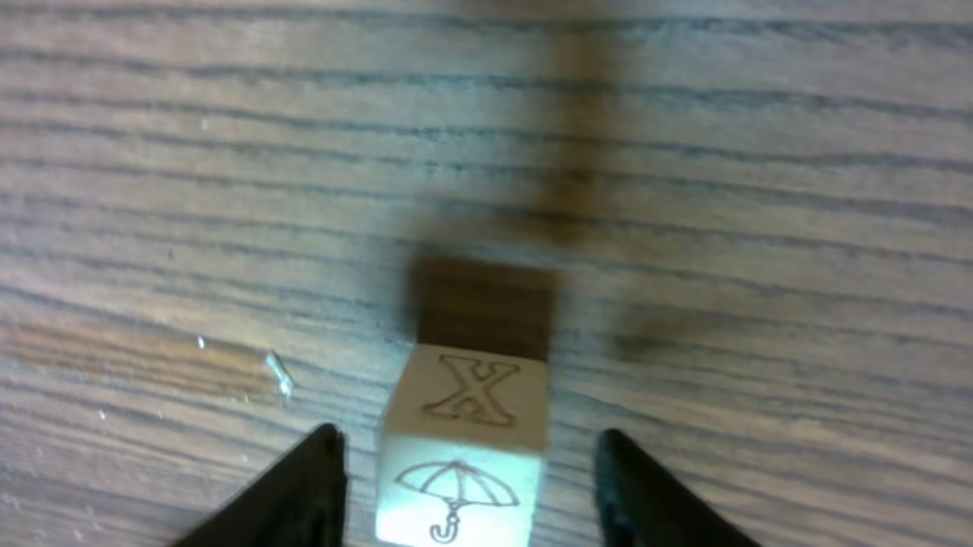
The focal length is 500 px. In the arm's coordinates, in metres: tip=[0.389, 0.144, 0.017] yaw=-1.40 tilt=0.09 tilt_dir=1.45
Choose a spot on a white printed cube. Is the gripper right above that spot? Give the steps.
White printed cube: pixel (464, 430)
Spot straight below the gripper: (481, 452)
Gap right in the picture ≈ -0.002 m
Gap up in the picture ≈ 0.010 m
Picture right, in the arm's axes = (cos(yaw), sin(yaw)) = (cos(-1.40), sin(-1.40)) = (0.170, -0.985)
Picture up, in the arm's axes = (-sin(yaw), cos(yaw)) = (0.985, 0.170)
Move = gap right × picture right + gap up × picture up = -0.002 × (0.170, -0.985) + 0.010 × (0.985, 0.170) = (0.010, 0.004) m
Target = tip + move = (0.389, 0.144) + (0.010, 0.004) = (0.399, 0.148) m
Length of the move = √(0.010² + 0.004²) = 0.011 m
Lined up (within 0.02 m)? 0.011 < 0.02, so yes
